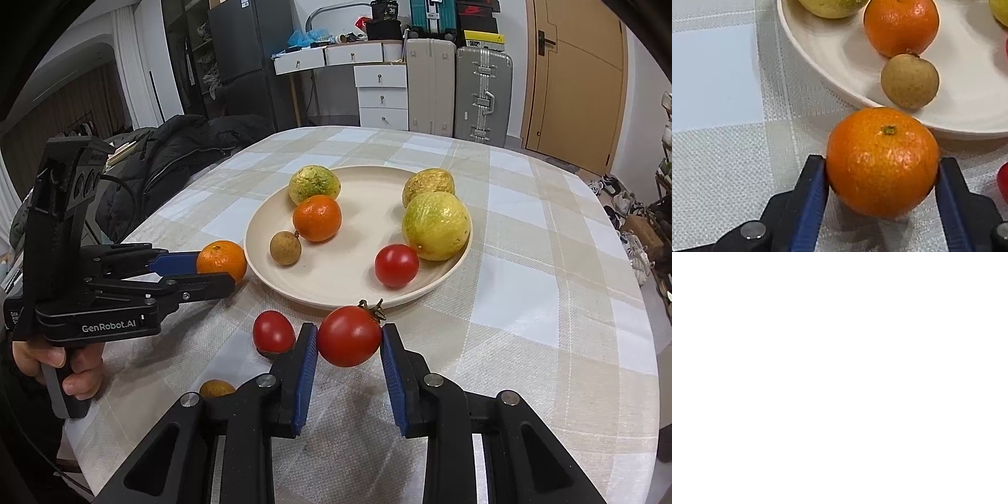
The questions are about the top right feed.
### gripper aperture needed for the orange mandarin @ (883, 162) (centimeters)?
3.9 centimeters

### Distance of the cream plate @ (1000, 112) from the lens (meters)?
0.182 meters

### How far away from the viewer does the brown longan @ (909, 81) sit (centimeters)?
15.6 centimeters

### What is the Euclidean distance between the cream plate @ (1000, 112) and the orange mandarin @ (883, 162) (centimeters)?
10.2 centimeters

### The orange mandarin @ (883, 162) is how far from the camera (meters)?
0.105 meters

